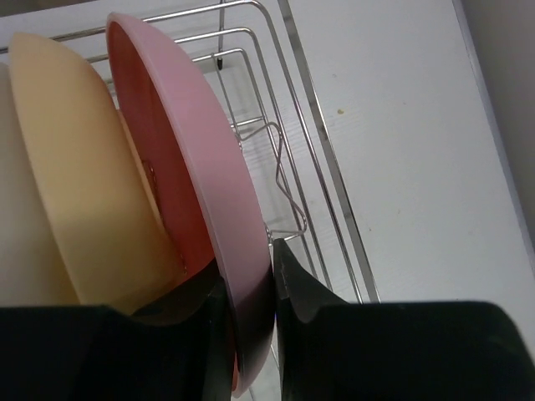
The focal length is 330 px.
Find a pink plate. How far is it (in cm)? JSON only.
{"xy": [168, 102], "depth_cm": 9.3}
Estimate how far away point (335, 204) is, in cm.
33.1
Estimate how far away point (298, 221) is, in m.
0.323
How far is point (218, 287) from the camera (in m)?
0.090
